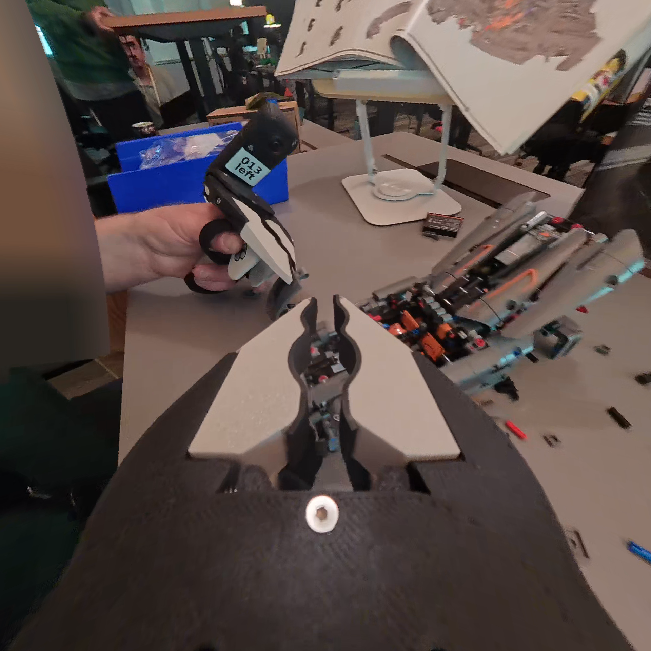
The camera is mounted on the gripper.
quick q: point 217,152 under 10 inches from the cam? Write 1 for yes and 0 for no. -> 0
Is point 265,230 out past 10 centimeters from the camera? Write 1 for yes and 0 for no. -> 1
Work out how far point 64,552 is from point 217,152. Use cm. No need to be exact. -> Around 52 centimeters.
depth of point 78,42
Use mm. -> Around 1361 millimeters.
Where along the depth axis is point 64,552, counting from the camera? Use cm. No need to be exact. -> Around 22 centimeters.
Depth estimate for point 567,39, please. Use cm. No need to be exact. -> Around 29 centimeters.
